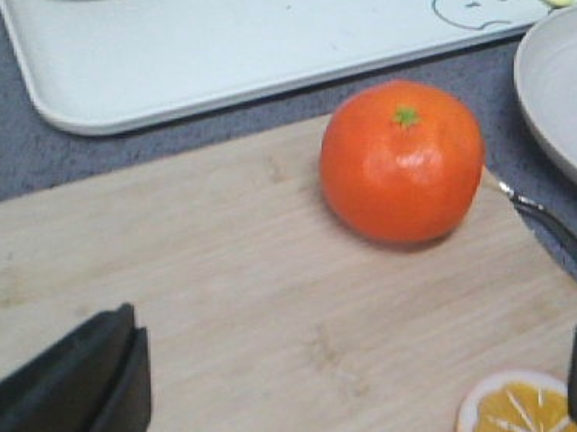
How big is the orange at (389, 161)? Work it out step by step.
Actual size: about 6.9 cm
Opposite edges: (320, 161), (483, 161)
Size in the image = 483 - 320 = 163 px
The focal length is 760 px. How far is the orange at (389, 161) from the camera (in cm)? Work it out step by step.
Distance from the camera = focal length * actual size / size in the image = 760 * 6.9 / 163 = 32.2 cm
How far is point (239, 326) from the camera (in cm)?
29.5
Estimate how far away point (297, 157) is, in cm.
36.5
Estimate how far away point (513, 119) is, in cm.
43.4
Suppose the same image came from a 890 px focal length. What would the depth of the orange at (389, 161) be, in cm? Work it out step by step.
Distance from the camera = focal length * actual size / size in the image = 890 * 6.9 / 163 = 37.7 cm
